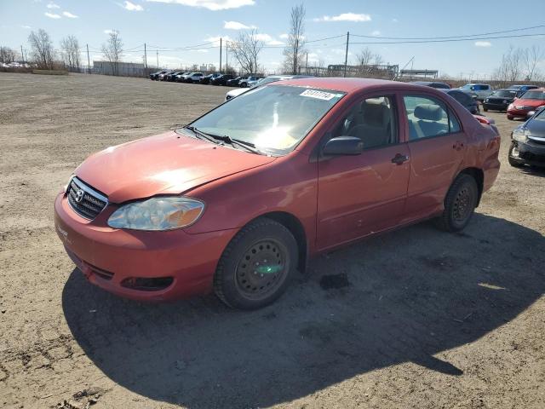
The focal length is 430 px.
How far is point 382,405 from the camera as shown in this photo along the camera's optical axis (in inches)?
95.4

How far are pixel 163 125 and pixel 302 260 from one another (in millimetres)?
10654

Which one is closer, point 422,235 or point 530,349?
point 530,349

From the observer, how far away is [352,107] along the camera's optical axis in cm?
371

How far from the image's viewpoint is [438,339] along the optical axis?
120 inches

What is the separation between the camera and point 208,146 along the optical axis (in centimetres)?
355

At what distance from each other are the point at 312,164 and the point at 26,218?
3518 millimetres

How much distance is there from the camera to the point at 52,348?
2756 mm

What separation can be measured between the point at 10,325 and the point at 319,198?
2.40 m

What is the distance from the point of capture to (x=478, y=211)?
5.99 m

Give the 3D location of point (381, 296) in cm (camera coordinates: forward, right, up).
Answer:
(360, 92, -78)

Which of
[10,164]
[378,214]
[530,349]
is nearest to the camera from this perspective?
[530,349]

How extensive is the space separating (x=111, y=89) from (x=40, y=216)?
3163 centimetres

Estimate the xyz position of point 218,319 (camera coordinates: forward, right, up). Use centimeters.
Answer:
(316, -40, -85)

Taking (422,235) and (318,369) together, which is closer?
(318,369)

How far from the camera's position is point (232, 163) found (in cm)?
313

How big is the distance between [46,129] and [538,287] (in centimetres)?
1177

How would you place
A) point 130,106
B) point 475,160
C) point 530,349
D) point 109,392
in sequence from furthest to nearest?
point 130,106
point 475,160
point 530,349
point 109,392

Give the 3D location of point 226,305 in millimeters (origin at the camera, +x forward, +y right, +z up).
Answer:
(3189, -346, -753)

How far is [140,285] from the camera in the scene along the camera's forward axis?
284 centimetres

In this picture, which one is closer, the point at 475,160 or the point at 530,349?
the point at 530,349

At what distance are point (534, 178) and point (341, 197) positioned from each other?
244 inches

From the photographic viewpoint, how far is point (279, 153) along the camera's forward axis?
3307mm
